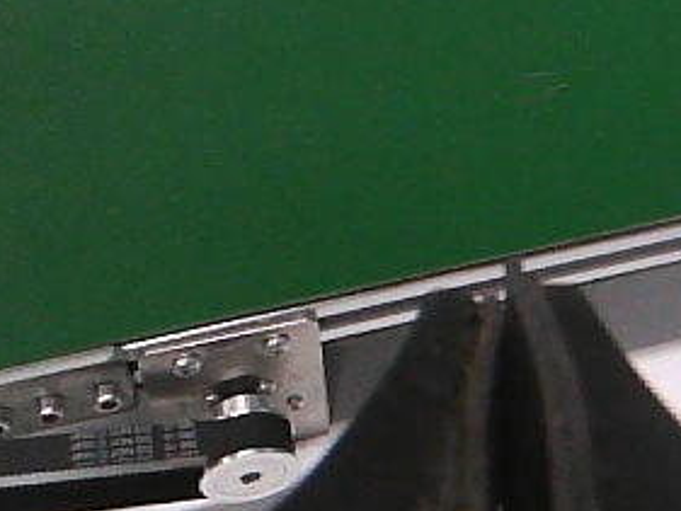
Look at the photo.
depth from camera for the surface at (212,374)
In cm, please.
34.5

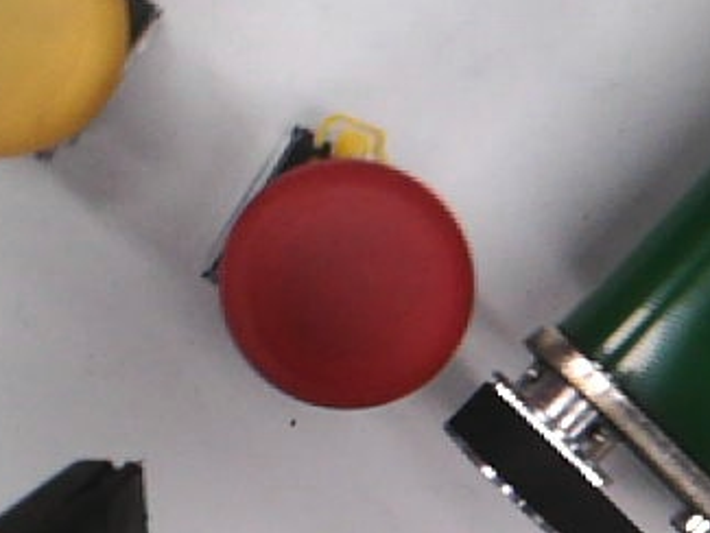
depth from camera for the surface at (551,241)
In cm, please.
23.9

